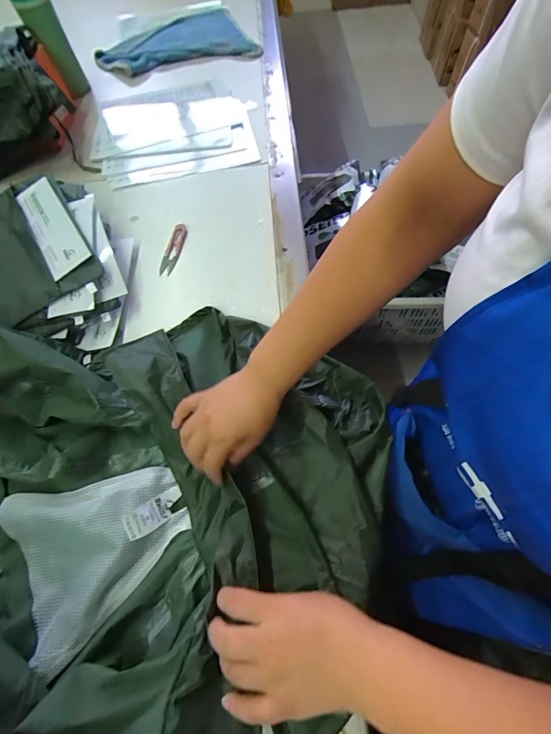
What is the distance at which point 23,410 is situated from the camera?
0.444m

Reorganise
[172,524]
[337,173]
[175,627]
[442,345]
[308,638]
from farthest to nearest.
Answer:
1. [337,173]
2. [172,524]
3. [175,627]
4. [308,638]
5. [442,345]

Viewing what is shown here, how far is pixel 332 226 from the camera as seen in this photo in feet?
3.721

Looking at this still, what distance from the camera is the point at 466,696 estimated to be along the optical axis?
0.219 metres

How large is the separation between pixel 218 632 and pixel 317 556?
11.0cm

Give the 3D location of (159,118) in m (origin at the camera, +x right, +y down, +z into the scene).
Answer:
(-0.323, -0.692, 0.962)

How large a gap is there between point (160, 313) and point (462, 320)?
41.7 centimetres

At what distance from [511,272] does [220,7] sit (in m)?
1.378

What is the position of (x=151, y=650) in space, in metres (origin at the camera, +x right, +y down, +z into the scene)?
(-0.119, 0.272, 0.332)

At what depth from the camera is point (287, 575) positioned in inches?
14.18

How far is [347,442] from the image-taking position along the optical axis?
0.405 meters

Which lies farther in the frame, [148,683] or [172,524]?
[172,524]

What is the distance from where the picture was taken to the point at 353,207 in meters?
1.126

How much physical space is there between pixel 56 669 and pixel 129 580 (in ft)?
0.298

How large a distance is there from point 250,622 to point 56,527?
0.837 ft

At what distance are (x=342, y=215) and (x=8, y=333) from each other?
1.022m

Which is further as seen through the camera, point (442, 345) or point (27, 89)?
point (27, 89)

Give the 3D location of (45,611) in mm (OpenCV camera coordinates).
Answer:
(-238, 254, 358)

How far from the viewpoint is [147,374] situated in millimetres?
440

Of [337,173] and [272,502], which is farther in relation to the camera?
[337,173]

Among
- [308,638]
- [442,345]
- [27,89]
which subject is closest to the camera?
[442,345]

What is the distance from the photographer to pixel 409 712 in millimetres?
225

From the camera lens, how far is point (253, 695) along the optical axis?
271 millimetres
